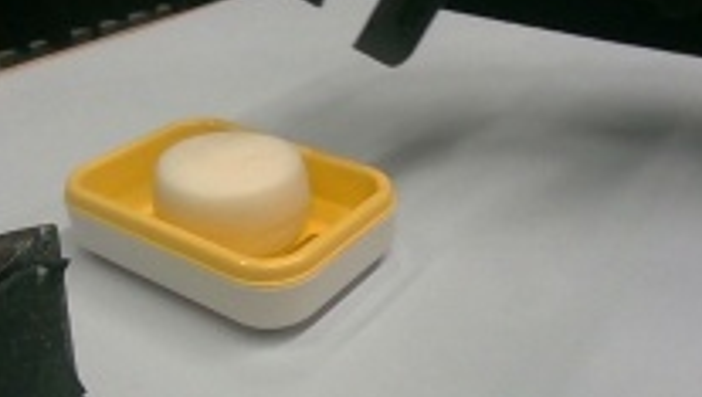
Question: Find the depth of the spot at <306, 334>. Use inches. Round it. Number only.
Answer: 11

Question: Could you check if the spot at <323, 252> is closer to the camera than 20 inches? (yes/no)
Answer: yes

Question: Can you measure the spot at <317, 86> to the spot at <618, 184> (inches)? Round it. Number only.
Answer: 9

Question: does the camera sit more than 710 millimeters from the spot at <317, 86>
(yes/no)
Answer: no

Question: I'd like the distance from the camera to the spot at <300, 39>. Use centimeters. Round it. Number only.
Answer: 60

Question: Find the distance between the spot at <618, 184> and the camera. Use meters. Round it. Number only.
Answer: 0.39

